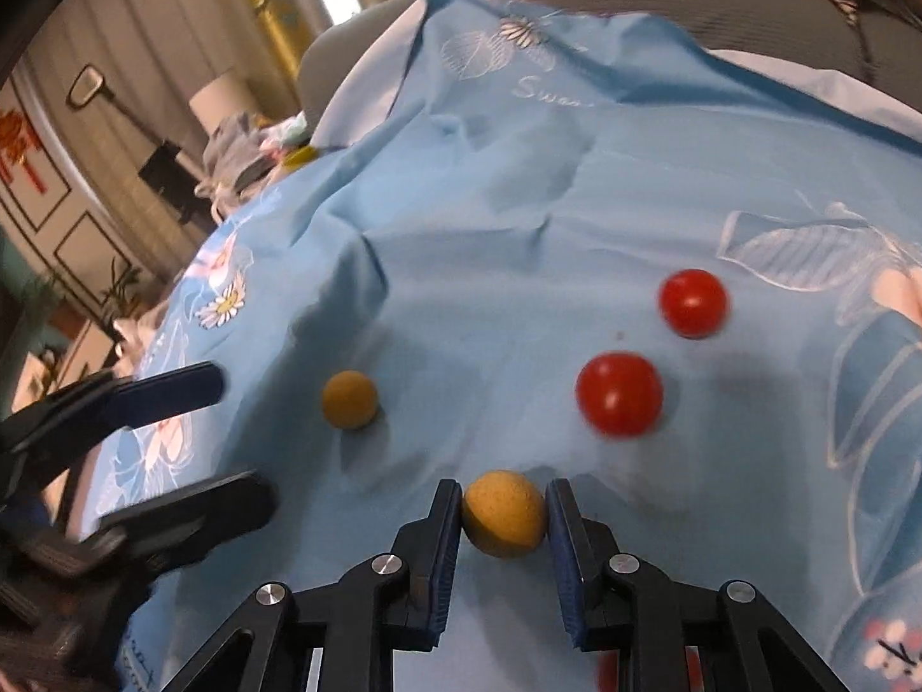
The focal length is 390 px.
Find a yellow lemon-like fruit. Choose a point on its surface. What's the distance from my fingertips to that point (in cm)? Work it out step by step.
Where the fingertips would meet: at (507, 497), depth ≈ 12.9 cm
Yellow lemon-like fruit: at (504, 514), depth ≈ 10.5 cm
Ahead = object depth − fingertip depth = 10.5 − 12.9 = -2.4 cm
Right of the fingertips ≈ -0.1 cm
Down from the fingertips ≈ -0.2 cm
Straight-line distance = √(ahead² + right² + down²) = √((-2.4)² + (-0.1)² + (-0.2)²) = 2.4 cm
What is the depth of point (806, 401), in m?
0.121
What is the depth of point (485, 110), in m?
0.319
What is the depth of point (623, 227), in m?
0.161
